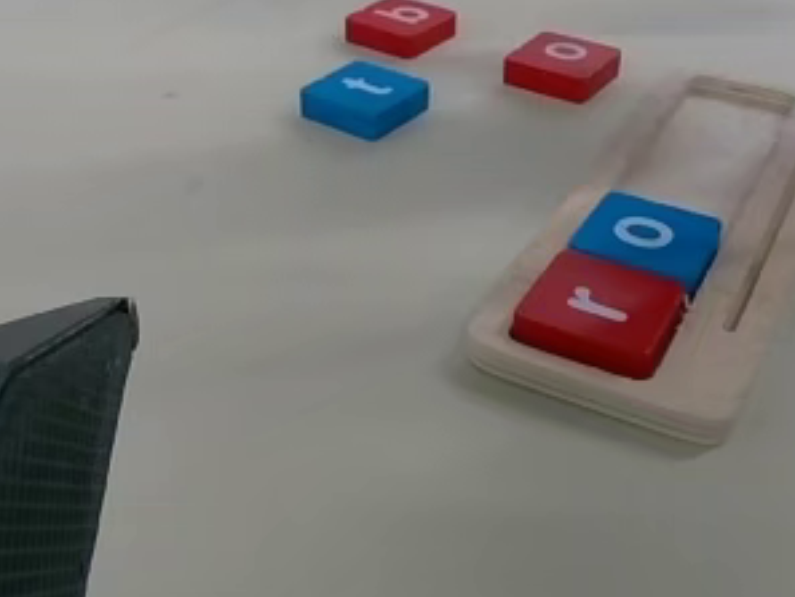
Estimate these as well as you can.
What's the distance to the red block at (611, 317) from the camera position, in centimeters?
23.3 cm
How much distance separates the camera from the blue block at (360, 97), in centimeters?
33.6 cm
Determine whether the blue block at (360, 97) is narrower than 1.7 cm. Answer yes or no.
no
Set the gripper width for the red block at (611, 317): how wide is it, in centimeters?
3.3 cm
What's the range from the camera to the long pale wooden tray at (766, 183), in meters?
0.314 m
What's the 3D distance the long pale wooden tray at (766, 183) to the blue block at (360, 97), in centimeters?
12.8 cm
